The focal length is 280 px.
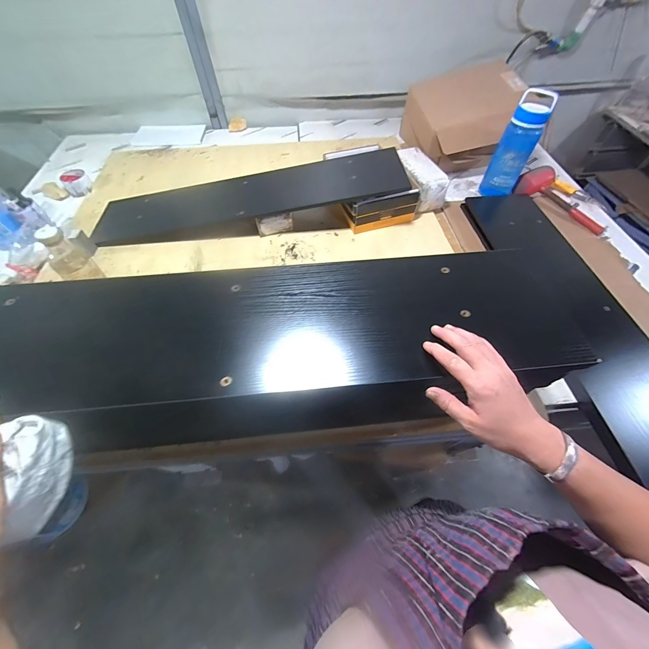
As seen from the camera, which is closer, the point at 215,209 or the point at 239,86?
the point at 215,209

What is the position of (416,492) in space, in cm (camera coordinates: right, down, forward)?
(38.1, 69.5, 117.3)

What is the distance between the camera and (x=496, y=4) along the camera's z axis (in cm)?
115.4

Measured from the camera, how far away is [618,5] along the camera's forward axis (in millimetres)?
1233

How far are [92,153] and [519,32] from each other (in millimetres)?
1880

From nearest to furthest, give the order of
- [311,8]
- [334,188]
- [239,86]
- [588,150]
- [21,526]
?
[21,526] < [334,188] < [311,8] < [239,86] < [588,150]

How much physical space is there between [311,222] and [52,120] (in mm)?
1383

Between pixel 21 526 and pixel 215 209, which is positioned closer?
pixel 21 526

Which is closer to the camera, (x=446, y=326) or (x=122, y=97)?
(x=446, y=326)

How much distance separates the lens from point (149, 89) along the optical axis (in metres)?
1.23

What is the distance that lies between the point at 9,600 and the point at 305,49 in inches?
95.64

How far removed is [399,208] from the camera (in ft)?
2.84

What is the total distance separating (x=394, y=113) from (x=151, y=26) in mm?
1050

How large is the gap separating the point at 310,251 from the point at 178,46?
1056mm

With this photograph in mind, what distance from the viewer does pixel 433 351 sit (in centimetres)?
34.6

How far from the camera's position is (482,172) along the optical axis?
1.10m

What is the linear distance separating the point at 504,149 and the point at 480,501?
4.179 ft

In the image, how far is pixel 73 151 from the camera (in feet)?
3.95

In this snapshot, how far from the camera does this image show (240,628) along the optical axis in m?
1.05

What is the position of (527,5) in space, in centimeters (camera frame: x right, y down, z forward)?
(95.0, -149.2, 132.6)

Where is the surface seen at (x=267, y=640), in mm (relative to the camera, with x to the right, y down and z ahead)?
(-209, 1160, 1038)

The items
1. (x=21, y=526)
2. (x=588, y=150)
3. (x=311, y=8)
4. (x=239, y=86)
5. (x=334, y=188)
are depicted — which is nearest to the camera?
(x=21, y=526)

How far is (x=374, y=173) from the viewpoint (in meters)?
0.90
